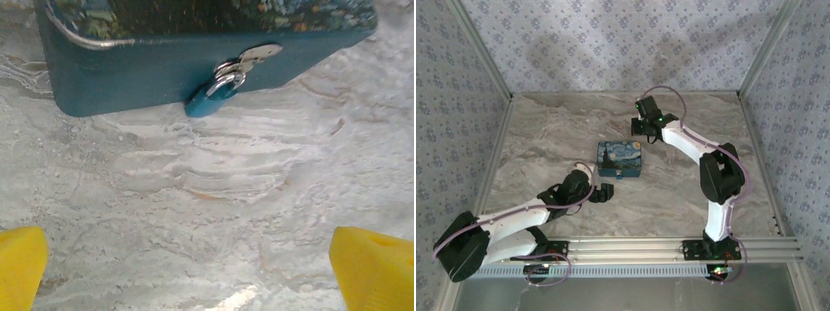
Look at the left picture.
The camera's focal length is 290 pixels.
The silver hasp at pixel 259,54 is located 0.089 m from the end effector's fingertips.
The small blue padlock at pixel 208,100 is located 0.089 m from the end effector's fingertips.
